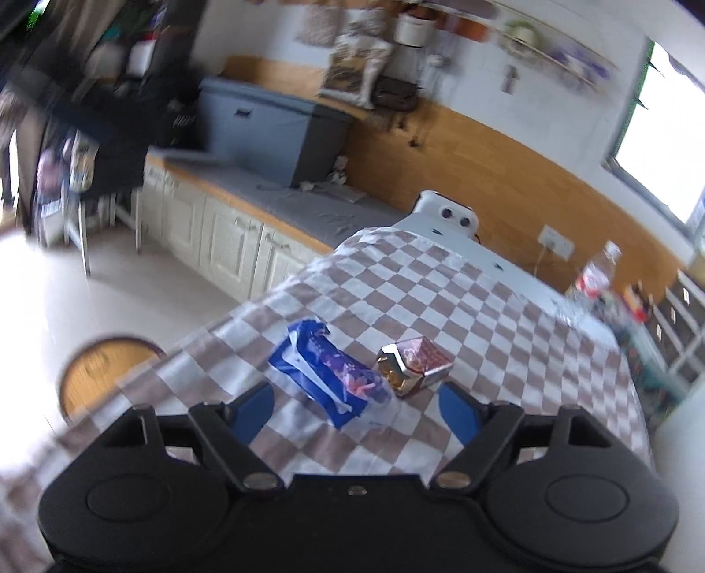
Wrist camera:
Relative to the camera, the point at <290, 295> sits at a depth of 0.409 m.
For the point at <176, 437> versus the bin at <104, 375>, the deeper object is the bin at <104, 375>.
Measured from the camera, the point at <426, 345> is 0.384 m away.
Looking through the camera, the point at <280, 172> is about 1.256 m away.
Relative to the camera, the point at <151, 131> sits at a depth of 1.160 m.
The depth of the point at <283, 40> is 1.317 m.
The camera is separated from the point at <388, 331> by 0.418 m.
